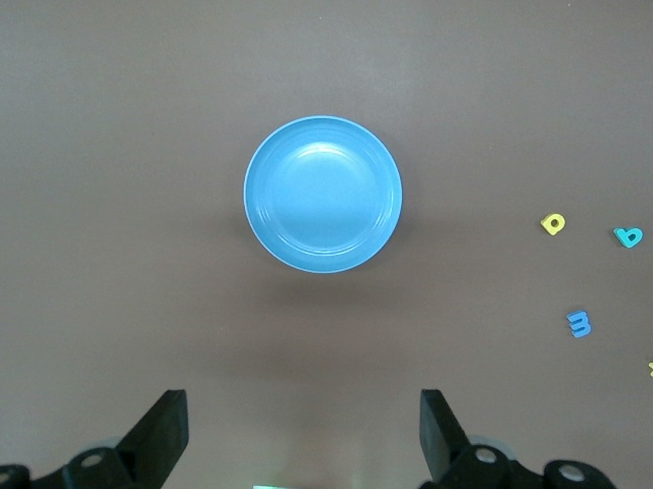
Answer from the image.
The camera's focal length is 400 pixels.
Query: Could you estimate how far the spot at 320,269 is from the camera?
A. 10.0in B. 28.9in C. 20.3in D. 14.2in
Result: C
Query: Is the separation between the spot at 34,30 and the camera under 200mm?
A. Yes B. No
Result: B
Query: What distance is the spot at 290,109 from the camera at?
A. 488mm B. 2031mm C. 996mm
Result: A
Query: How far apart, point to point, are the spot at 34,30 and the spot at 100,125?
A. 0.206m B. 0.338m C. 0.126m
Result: C
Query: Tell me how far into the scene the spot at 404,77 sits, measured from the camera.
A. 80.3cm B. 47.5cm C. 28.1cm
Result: B
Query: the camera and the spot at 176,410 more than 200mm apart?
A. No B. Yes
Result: A
